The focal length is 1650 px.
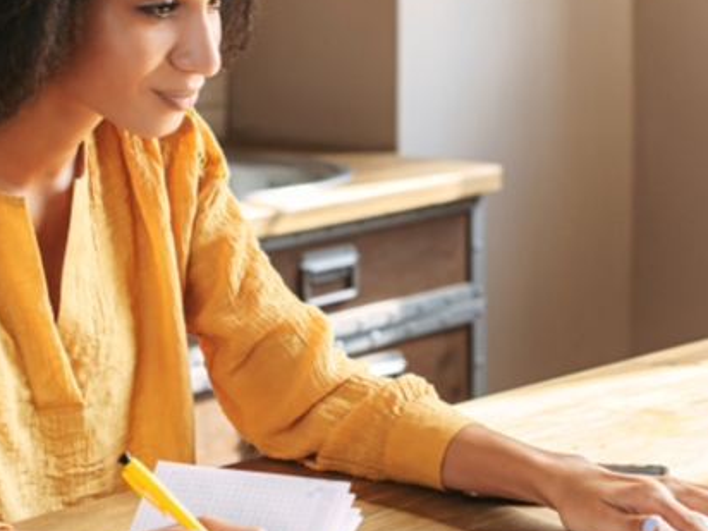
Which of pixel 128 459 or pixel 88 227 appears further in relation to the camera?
pixel 88 227

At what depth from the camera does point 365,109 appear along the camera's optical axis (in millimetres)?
3069

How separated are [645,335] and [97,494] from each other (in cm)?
213

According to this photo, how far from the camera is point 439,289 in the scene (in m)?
2.83

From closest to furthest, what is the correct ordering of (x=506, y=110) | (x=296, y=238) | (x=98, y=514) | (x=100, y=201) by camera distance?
(x=98, y=514) → (x=100, y=201) → (x=296, y=238) → (x=506, y=110)

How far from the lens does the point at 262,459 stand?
155 cm

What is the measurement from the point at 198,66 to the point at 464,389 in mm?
1606

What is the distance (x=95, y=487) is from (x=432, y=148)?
5.39ft

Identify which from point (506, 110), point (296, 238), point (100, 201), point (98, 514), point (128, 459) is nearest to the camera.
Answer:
point (128, 459)

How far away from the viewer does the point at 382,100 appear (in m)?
3.03

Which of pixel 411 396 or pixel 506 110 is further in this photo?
pixel 506 110

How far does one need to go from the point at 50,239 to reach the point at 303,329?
0.25m

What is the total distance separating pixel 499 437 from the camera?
4.54 ft

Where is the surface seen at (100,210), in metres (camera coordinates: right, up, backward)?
(-0.24, 0.05, -1.56)

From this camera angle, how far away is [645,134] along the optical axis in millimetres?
3402

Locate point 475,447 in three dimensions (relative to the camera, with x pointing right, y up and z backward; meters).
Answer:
(0.10, -0.15, -1.38)

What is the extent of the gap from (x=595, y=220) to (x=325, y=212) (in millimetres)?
1015

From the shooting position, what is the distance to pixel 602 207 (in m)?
3.41

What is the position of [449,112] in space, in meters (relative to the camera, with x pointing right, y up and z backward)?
(0.18, 0.29, -3.09)

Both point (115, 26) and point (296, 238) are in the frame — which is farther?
point (296, 238)

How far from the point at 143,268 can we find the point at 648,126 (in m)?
2.02

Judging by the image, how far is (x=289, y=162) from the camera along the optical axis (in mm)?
2996

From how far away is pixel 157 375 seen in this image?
1569 millimetres
